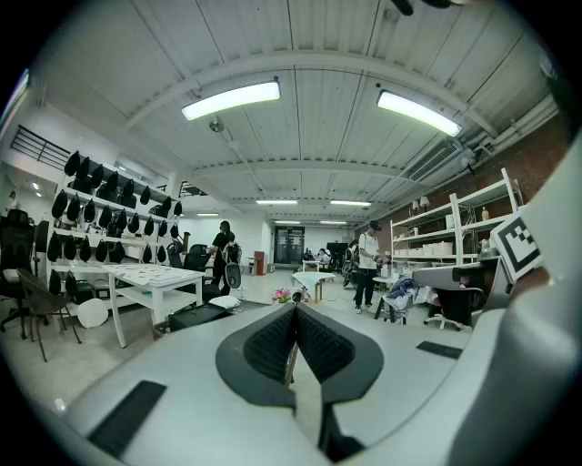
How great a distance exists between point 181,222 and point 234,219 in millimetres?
2532

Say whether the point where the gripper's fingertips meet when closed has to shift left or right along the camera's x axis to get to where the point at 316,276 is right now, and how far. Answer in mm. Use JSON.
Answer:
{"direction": "right", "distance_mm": 297}

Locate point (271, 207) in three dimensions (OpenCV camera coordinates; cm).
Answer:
(-81.5, -102.7, 495.5)

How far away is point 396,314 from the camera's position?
1098mm

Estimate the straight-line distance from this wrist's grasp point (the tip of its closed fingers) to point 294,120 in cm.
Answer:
232.9

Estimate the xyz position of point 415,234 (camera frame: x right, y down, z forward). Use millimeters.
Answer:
(2772, -38, 2559)

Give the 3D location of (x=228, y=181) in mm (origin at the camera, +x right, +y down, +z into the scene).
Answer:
(-1803, -1512, 3479)

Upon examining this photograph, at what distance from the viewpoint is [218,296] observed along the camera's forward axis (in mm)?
1570

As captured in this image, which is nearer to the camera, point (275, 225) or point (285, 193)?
point (285, 193)

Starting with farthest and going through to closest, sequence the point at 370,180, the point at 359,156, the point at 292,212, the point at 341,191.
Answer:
the point at 292,212 > the point at 341,191 > the point at 370,180 > the point at 359,156

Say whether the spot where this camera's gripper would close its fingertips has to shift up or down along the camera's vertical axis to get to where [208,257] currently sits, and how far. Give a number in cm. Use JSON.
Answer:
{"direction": "down", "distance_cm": 29.2}

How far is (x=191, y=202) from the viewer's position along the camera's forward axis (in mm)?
4698

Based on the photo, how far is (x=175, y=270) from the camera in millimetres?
1061

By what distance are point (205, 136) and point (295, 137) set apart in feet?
5.182

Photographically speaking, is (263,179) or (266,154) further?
(263,179)

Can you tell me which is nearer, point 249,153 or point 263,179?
point 249,153

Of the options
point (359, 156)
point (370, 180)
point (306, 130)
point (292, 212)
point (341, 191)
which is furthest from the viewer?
point (292, 212)

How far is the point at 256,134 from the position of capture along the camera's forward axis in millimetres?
1940

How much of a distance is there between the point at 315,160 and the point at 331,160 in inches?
13.15

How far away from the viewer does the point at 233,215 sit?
200.96 inches

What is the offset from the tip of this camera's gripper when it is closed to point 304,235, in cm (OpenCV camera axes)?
(39.8, -8.0, 521.0)

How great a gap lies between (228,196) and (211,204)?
884mm

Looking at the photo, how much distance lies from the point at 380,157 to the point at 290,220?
11.765 feet

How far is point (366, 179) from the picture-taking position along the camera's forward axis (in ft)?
10.019

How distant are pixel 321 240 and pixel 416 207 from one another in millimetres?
3372

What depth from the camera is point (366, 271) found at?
7.328 feet

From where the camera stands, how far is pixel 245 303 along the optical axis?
0.904 m
